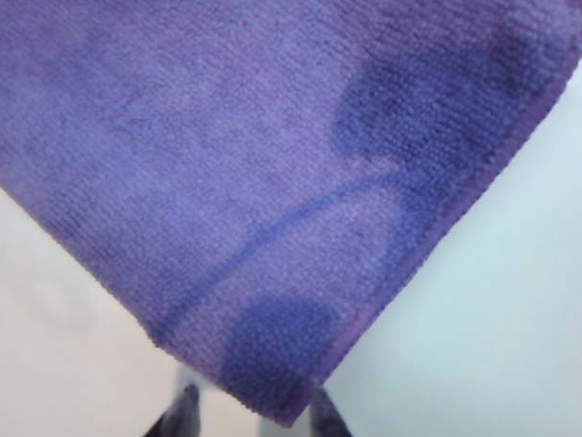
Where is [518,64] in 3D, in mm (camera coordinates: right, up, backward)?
(59, 40, -112)

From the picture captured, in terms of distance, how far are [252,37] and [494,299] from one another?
113mm

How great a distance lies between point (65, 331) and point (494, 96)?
0.172m

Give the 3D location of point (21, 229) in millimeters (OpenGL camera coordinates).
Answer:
(-105, -4, -171)

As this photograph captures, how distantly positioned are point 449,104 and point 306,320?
76 mm

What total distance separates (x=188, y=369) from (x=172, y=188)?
0.068 m

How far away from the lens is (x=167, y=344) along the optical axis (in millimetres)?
148

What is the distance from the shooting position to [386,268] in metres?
0.128

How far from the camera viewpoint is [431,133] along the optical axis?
124 millimetres

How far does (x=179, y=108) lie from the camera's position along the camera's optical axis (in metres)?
0.147

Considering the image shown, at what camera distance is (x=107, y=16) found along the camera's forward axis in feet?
0.498

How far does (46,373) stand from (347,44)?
6.64 inches

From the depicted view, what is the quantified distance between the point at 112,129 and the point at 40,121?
0.029m

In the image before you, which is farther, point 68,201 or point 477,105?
point 68,201

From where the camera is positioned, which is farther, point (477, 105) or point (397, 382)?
point (397, 382)

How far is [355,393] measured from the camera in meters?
0.148

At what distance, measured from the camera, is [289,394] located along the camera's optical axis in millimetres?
130

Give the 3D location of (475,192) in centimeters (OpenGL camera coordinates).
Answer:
(5.2, 0.7, -12.1)

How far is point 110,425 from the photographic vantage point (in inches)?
6.71

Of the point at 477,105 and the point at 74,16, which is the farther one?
the point at 74,16

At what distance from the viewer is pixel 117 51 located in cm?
15.1
